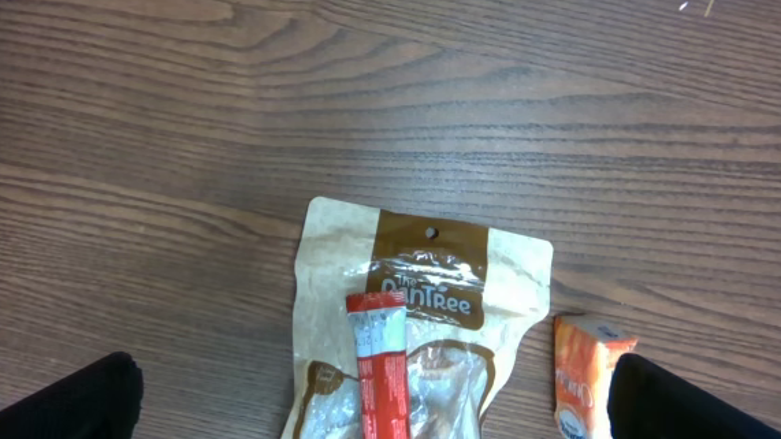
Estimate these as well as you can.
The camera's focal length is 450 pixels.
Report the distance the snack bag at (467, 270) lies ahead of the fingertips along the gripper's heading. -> 0.155 meters
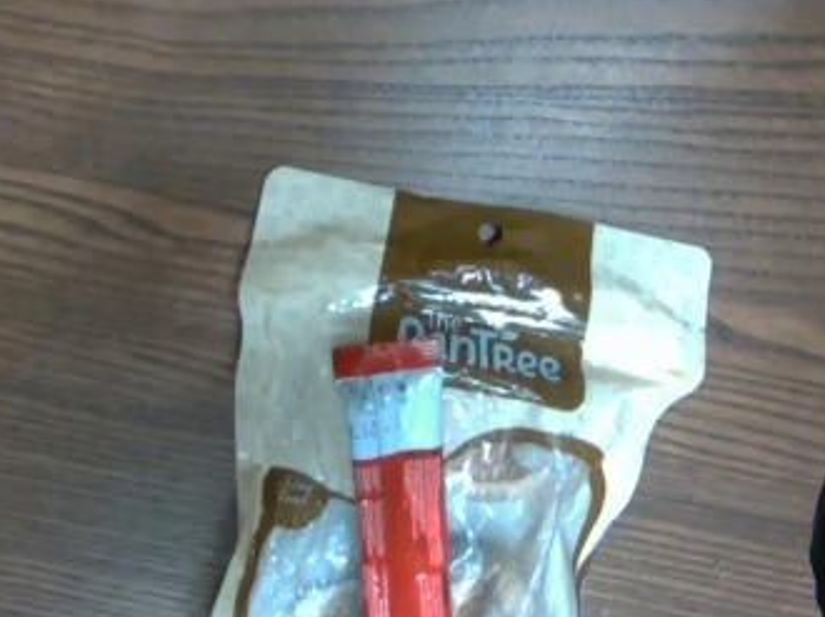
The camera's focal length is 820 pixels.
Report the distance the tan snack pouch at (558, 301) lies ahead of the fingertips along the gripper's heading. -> 0.156 meters
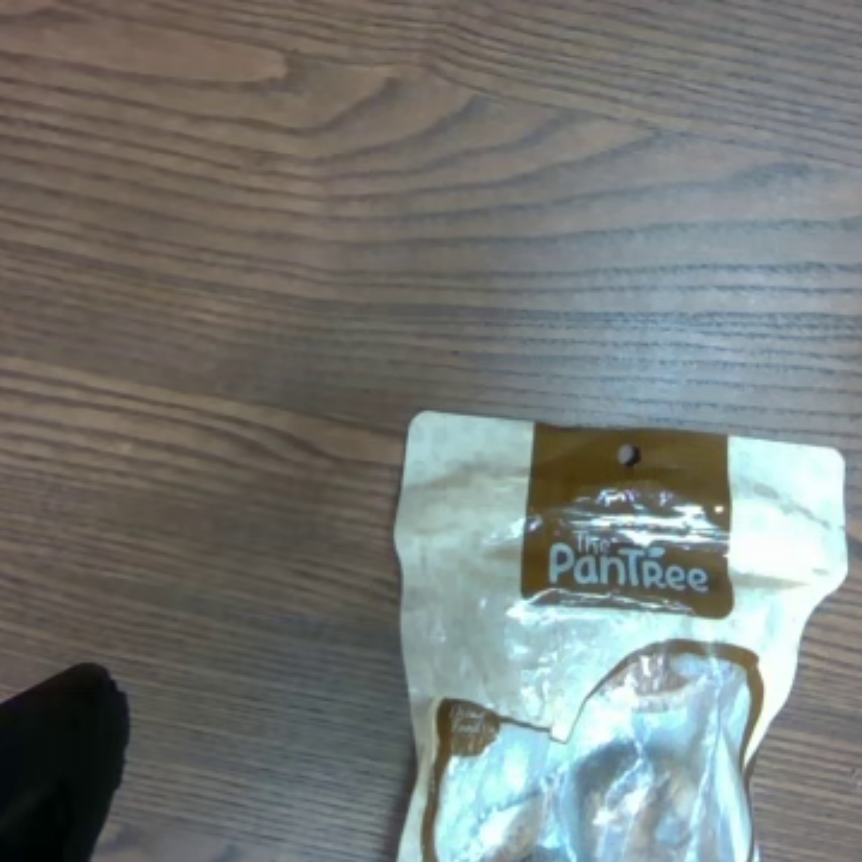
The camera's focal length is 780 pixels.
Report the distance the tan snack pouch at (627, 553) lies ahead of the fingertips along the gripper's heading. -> 0.145 meters
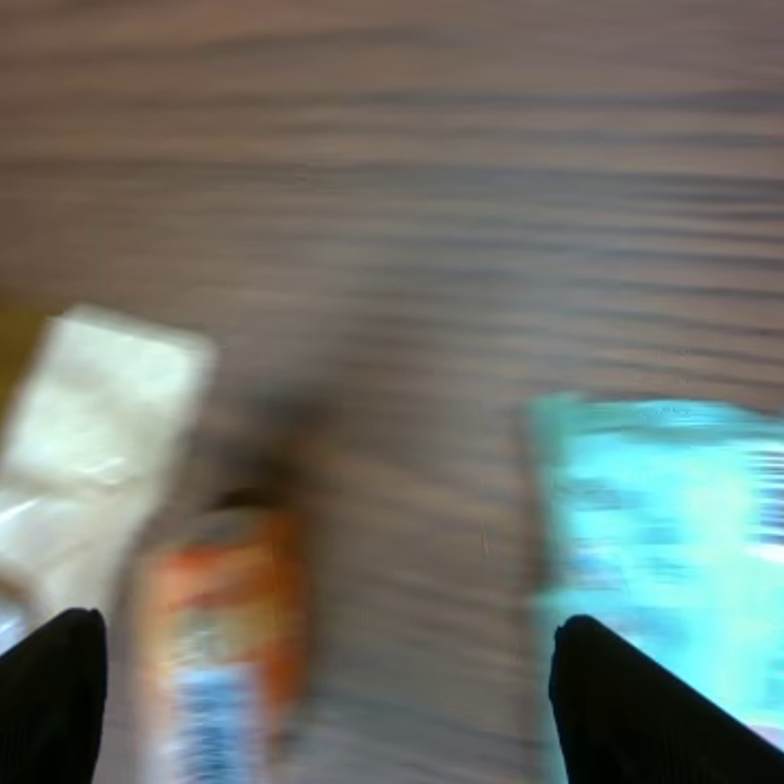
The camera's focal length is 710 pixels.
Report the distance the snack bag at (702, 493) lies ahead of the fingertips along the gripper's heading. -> 0.076 meters
